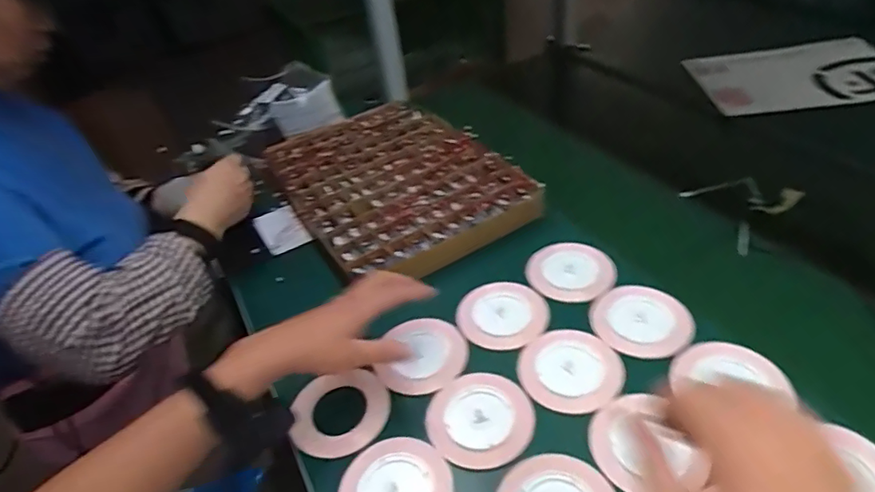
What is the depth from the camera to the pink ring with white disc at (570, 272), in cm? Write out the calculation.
Opposite edges: (524, 272), (617, 272)
True span across the view ≈ 11.4 cm
Apparent span = 617 − 524 = 93 px
Focal length ≈ 530 px
Depth = focal length × true span ÷ apparent span = 530 × 11.4 ÷ 93 = 65.0 cm
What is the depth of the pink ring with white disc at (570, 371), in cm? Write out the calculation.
Opposite edges: (516, 371), (625, 371)
True span across the view ≈ 11.3 cm
Apparent span = 625 − 516 = 109 px
Depth = focal length × true span ÷ apparent span = 530 × 11.3 ÷ 109 = 54.9 cm
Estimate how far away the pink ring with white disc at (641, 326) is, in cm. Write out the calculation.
Opposite edges: (589, 322), (695, 322)
True span across the view ≈ 11.6 cm
Apparent span = 695 − 589 = 106 px
Depth = focal length × true span ÷ apparent span = 530 × 11.6 ÷ 106 = 58.0 cm
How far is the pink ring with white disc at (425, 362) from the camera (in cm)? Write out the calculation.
Opposite edges: (375, 365), (466, 365)
True span across the view ≈ 10.2 cm
Apparent span = 466 − 375 = 91 px
Depth = focal length × true span ÷ apparent span = 530 × 10.2 ÷ 91 = 59.4 cm
